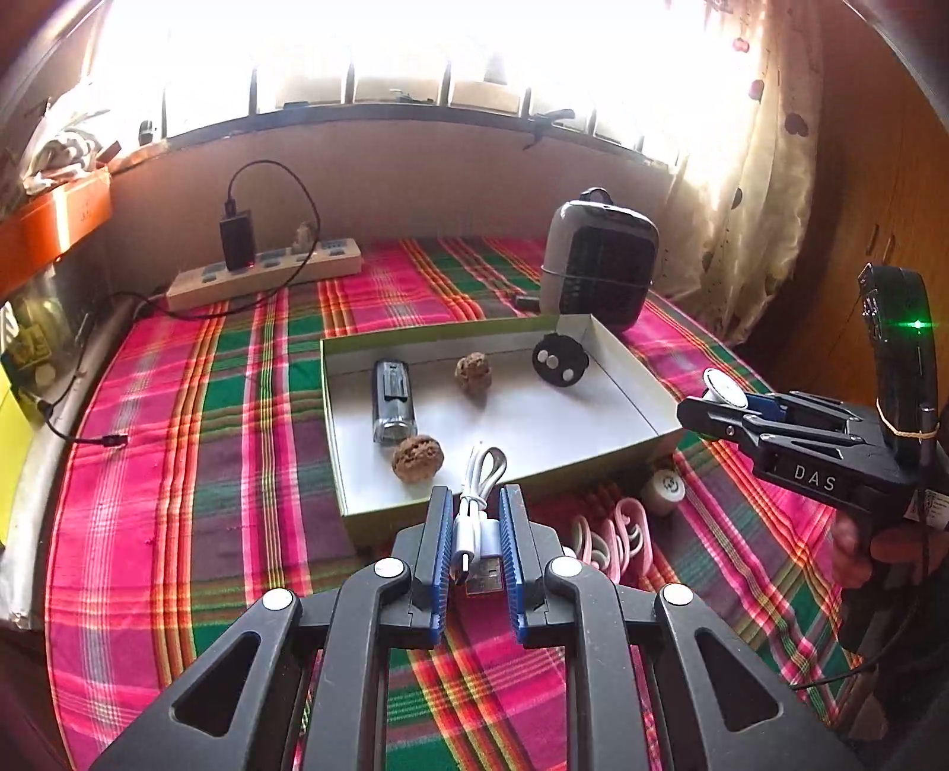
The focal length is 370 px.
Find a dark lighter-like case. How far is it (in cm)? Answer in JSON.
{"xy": [391, 400], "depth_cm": 22.6}
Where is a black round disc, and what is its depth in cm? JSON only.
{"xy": [559, 360], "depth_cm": 28.7}
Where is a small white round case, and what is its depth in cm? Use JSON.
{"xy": [664, 488], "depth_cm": 20.6}
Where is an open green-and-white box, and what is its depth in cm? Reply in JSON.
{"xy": [628, 379], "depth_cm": 29.2}
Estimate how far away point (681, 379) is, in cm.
33.3
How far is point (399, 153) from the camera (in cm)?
42.4
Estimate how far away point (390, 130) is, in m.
0.395
